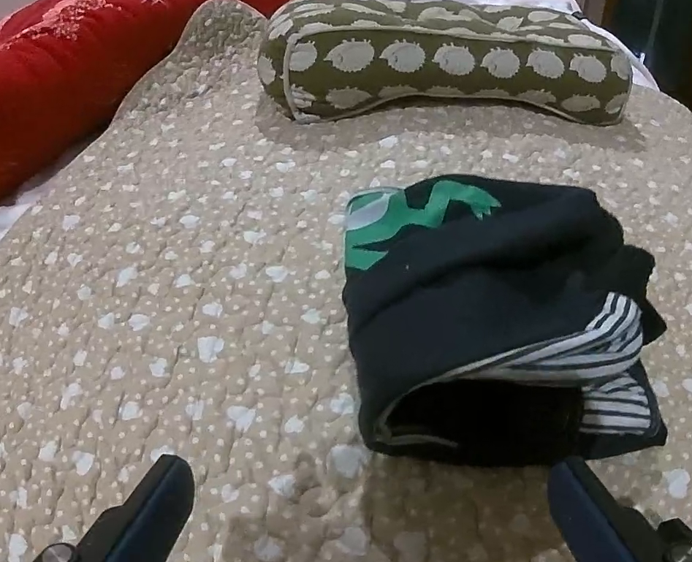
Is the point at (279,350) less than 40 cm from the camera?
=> yep
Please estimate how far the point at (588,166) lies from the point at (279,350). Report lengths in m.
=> Looks like 0.325 m.
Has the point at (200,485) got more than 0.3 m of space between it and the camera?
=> nope
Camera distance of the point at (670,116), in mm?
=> 477 mm.
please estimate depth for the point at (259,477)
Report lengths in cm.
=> Its depth is about 18.3 cm.
